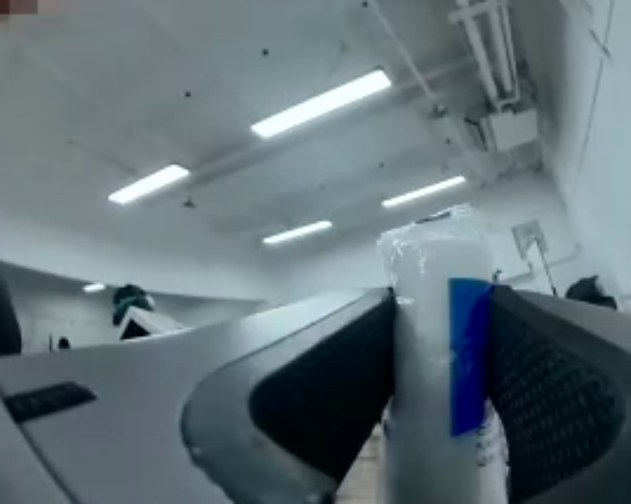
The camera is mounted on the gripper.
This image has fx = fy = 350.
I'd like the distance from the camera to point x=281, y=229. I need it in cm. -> 618.1
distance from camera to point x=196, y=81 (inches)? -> 136.2
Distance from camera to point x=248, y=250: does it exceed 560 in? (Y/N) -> N
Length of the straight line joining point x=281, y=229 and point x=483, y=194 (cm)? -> 334.3
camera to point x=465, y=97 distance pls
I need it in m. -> 3.407
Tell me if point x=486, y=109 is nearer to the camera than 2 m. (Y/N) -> N
